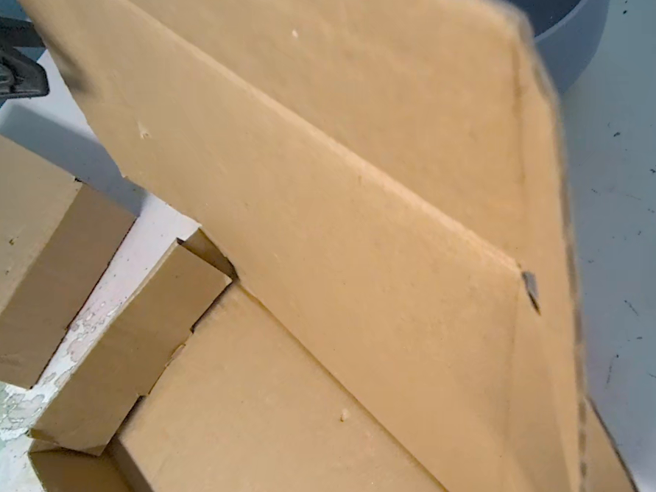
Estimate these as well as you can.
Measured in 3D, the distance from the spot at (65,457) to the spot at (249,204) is 271 millimetres.
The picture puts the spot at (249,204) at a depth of 227 millimetres.
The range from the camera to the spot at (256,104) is 153 millimetres.
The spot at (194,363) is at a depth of 402 millimetres.
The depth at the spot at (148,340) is 396 millimetres.
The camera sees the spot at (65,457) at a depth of 389 millimetres.
